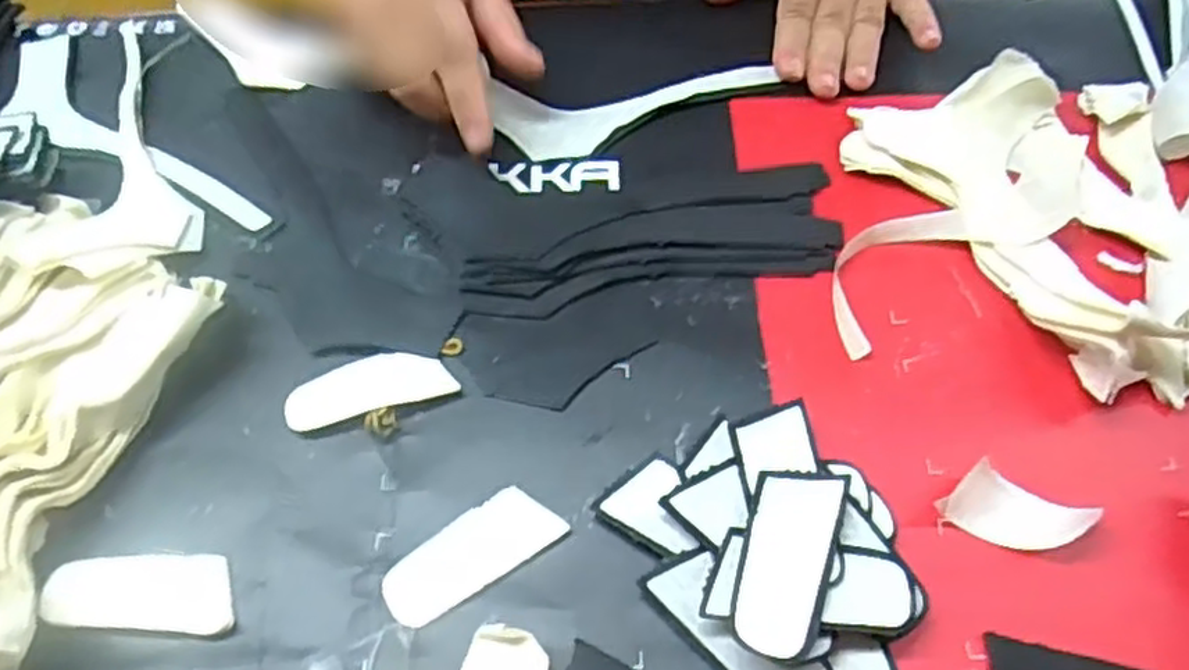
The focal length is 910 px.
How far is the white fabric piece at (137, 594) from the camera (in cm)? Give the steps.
Edge pixels: (40, 594), (232, 594)
Real size: about 7.1 cm
Size in the image = 232 - 40 = 192 px
Distance = focal length * real size / size in the image = 910 * 7.1 / 192 = 33.7 cm
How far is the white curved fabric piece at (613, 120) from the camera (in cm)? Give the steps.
Edge pixels: (490, 98), (781, 82)
Real size: about 14.8 cm
Size in the image = sqrt((781 - 490)^2 + (98 - 82)^2) = 291 px
Distance = focal length * real size / size in the image = 910 * 14.8 / 291 = 46.3 cm
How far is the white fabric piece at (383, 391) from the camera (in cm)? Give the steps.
Edge pixels: (284, 413), (448, 370)
Real size: about 7.1 cm
Size in the image = sqrt((448 - 284)^2 + (413 - 370)^2) = 170 px
Distance = focal length * real size / size in the image = 910 * 7.1 / 170 = 38.0 cm
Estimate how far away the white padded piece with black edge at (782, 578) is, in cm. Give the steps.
Edge pixels: (806, 474), (766, 658)
Real size: about 6.7 cm
Size in the image = sqrt((806 - 766)^2 + (658 - 474)^2) = 188 px
Distance = focal length * real size / size in the image = 910 * 6.7 / 188 = 32.4 cm
